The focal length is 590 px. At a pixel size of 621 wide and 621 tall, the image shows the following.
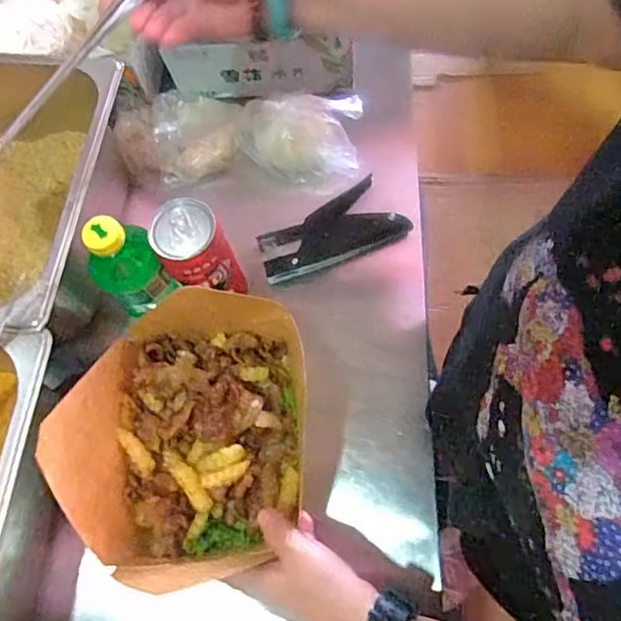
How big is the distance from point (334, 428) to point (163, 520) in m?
0.33

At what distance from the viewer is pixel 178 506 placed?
489 millimetres

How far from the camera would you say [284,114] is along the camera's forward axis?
1.905 feet

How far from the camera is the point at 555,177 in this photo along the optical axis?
1.42 m

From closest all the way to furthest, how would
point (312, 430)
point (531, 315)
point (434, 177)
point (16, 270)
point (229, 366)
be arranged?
point (531, 315) < point (229, 366) < point (16, 270) < point (312, 430) < point (434, 177)

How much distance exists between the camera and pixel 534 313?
0.951 feet

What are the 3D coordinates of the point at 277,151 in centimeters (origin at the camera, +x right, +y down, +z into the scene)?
(-3.5, -17.2, 61.8)

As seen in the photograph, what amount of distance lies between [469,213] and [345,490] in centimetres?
94.0

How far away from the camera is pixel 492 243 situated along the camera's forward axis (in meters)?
1.49

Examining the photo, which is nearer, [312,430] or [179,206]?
[179,206]

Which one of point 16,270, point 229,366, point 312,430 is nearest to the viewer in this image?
point 229,366

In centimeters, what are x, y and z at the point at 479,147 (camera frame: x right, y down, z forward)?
(41.6, -40.1, 139.4)

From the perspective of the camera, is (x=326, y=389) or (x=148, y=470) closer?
(x=148, y=470)

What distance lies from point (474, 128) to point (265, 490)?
112.8 cm

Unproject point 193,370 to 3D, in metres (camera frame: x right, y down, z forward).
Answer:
(-0.098, 0.049, 0.513)

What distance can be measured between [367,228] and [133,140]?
27.1 cm

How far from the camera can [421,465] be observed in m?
0.77

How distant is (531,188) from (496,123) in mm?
205

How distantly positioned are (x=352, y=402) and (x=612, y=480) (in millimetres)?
551

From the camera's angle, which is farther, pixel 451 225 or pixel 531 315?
pixel 451 225

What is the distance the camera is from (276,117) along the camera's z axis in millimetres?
583

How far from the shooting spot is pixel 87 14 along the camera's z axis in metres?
0.67

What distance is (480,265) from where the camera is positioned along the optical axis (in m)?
1.50
